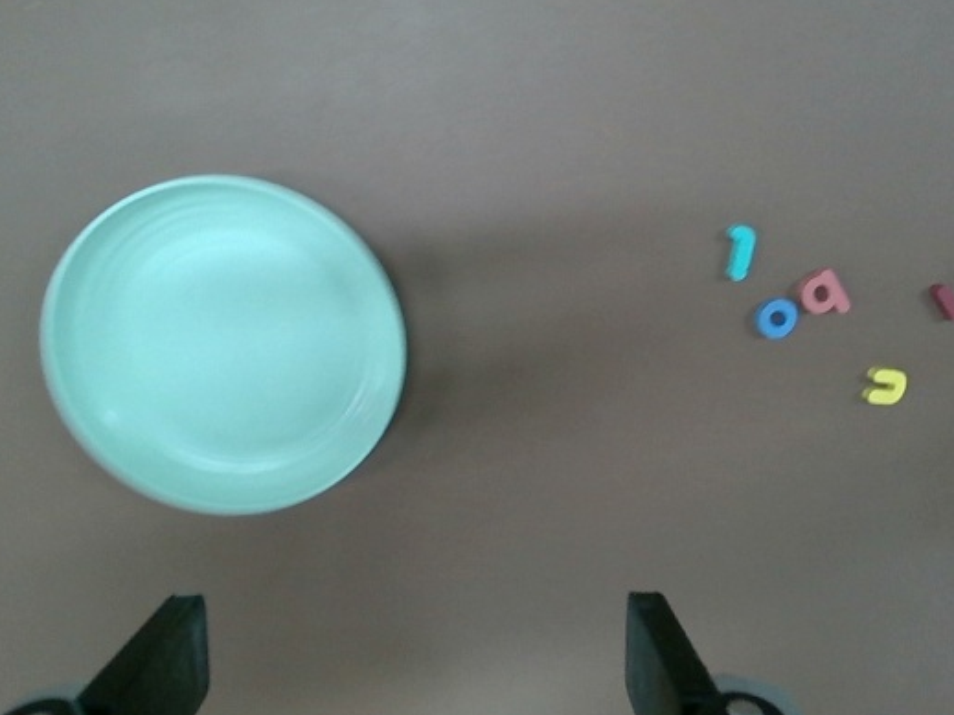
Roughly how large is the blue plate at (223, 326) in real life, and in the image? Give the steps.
Real span ≈ 20.0 cm
Edge pixels: (41, 345), (405, 345)
Span in pixels = 405 - 41 = 364 px
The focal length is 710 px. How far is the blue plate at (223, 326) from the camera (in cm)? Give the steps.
Depth = focal length * real span / span in pixels = 710 * 20.0 / 364 = 39.0 cm
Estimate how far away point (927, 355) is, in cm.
46.9
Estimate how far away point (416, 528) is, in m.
0.468
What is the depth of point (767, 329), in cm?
44.7
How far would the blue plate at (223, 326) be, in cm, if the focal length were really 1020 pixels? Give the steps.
Depth = focal length * real span / span in pixels = 1020 * 20.0 / 364 = 56.0 cm
